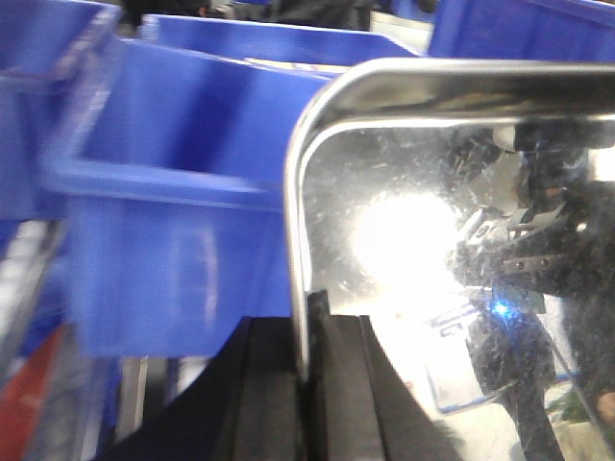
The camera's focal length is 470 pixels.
Distance of point [147, 59] from the lens?
23.1 inches

If I'm looking through this camera, how far away is the silver tray seen at [432, 231]?
5.5 inches

For point [287, 327] and point [511, 356], which is farther from the camera?
Point [511, 356]

From the camera's point of view, which is nearer: point [561, 357] or point [272, 85]?
Point [561, 357]

Please compute the straight-line distance between point [296, 233] and the silver tray seen at [432, 231].
1.7 inches

